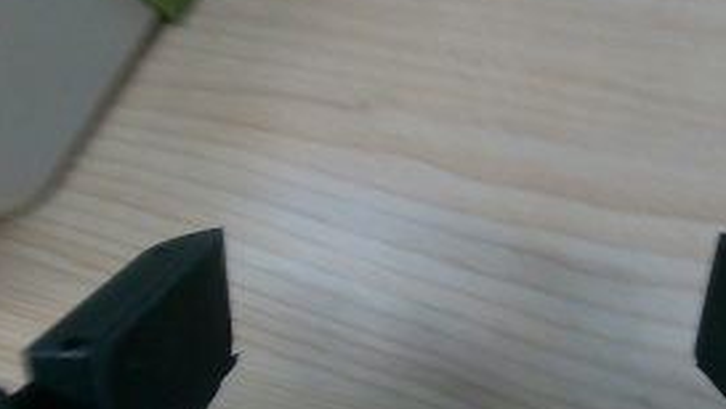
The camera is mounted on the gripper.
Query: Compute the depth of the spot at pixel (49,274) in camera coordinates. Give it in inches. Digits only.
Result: 6.7
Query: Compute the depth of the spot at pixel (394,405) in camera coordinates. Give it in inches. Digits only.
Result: 5.4
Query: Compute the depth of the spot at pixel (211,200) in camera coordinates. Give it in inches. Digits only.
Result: 7.0
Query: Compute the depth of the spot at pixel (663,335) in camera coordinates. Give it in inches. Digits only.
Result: 5.4
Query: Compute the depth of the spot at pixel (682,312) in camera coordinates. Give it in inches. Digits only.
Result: 5.5
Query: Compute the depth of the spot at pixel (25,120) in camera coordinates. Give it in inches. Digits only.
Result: 6.8
